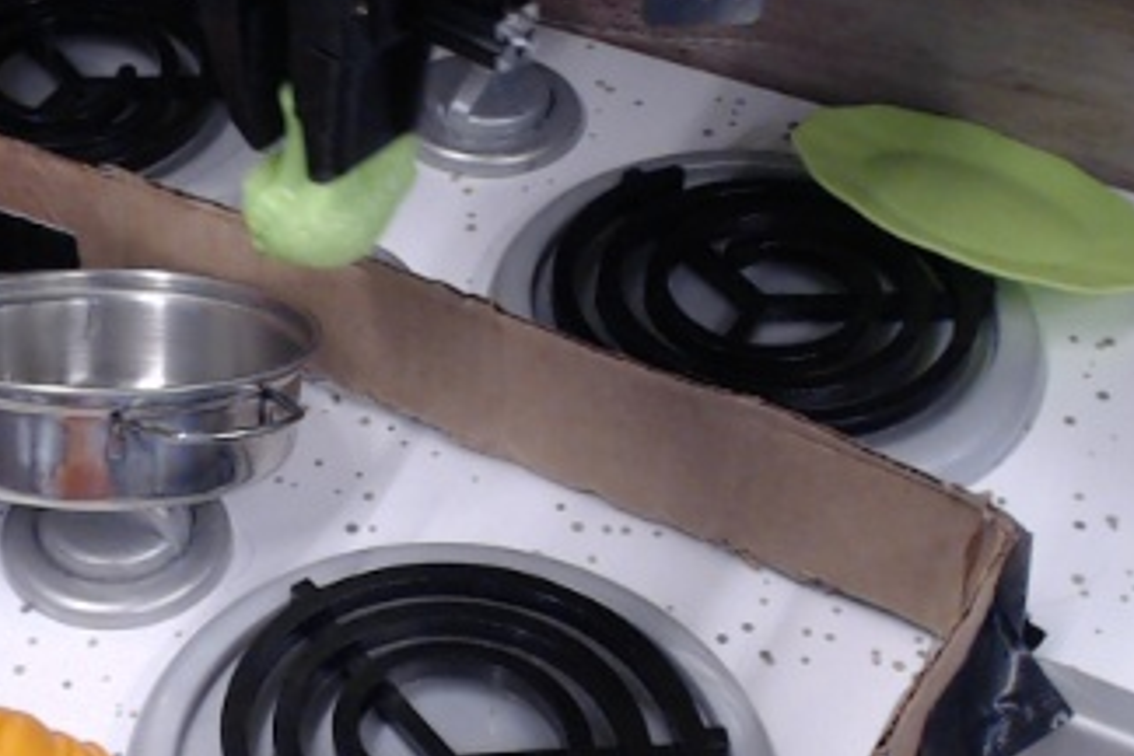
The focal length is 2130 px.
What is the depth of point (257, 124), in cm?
43.3
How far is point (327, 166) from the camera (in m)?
0.421
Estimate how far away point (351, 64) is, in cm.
39.7
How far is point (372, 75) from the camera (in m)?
0.417
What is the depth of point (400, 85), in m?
0.425
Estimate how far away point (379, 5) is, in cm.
39.4
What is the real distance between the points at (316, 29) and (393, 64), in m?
0.028
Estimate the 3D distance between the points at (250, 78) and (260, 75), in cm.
0.3
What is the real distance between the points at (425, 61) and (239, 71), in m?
0.037
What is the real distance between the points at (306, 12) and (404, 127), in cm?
4.3
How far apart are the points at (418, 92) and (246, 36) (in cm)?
3.6
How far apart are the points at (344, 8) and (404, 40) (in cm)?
3.2
